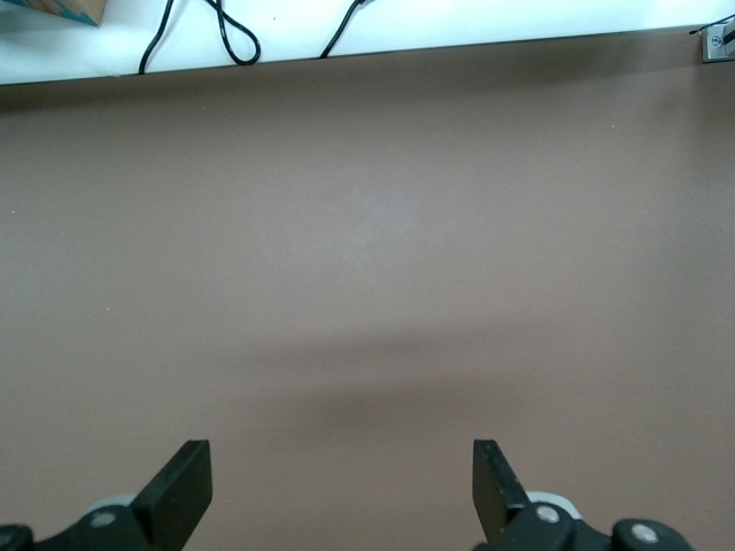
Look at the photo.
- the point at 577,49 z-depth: 55.3 centimetres
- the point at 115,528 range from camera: 10.1 centimetres
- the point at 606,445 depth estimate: 55.4 centimetres
